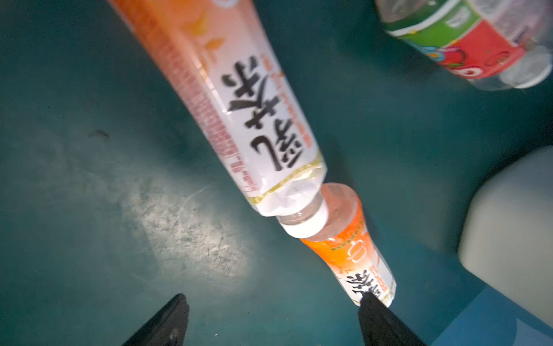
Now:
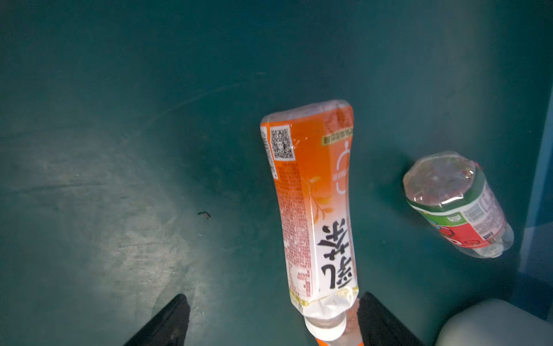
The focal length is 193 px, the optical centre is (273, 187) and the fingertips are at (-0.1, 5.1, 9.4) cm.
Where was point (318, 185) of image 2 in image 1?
[176, 2]
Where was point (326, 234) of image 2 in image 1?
[233, 88]
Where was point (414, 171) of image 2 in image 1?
out of view
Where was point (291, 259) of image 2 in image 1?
[216, 150]
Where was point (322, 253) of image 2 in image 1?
[241, 121]
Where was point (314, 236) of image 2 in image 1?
[219, 100]
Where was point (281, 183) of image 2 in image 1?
[136, 31]
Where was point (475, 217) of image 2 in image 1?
[494, 2]
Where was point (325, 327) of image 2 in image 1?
[299, 223]
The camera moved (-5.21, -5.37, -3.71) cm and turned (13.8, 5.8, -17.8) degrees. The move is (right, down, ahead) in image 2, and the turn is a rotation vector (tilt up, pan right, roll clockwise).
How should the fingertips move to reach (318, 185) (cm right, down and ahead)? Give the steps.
In image 1: (176, 2)
Lens distortion: small
Corrected for the turn = (176, 2) rotated by (-13.8, -5.8, 17.8) degrees = (218, 52)
Disparity in y = 52 - 185 = -133 px
Pixels from centre = 52 - 187 = -135 px
Depth = (focal length * move down - pixels from centre * move ahead) / disparity = (193 * (-5.37) - (-135) * (-3.71)) / (-133) = (-1036.41 - 500.85) / (-133) = -1537.26 / (-133) = 11.6 cm
Right of the camera = (x - centre x) * depth / focal length = (318 - 273) * 11.6 / 193 = 2.7 cm
Down from the camera = (y - centre y) * depth / focal length = (185 - 187) * 11.6 / 193 = -0.1 cm
Offset = (right, down, depth) - fingertips = (2.7, -0.1, 11.6) - (-0.1, 5.1, 9.4) = (2.8, -5.2, 2.2) cm
If I closed now, would that point be between the fingertips? no
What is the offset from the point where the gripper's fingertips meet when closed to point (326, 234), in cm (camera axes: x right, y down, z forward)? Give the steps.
In image 1: (233, 88)
Lens distortion: small
Corrected for the turn = (233, 88) rotated by (-13.8, -5.8, 17.8) degrees = (240, 130)
Disparity in y = 130 - 234 = -104 px
Pixels from centre = 130 - 187 = -57 px
Depth = (focal length * move down - pixels from centre * move ahead) / disparity = (193 * (-5.37) - (-57) * (-3.71)) / (-104) = (-1036.41 - 211.47) / (-104) = -1247.88 / (-104) = 12.0 cm
Right of the camera: about 3.3 cm
Down from the camera: about 2.7 cm
Offset = (right, down, depth) - fingertips = (3.3, 2.7, 12.0) - (-0.1, 5.1, 9.4) = (3.4, -2.4, 2.6) cm
If I closed now, would that point be between the fingertips? no
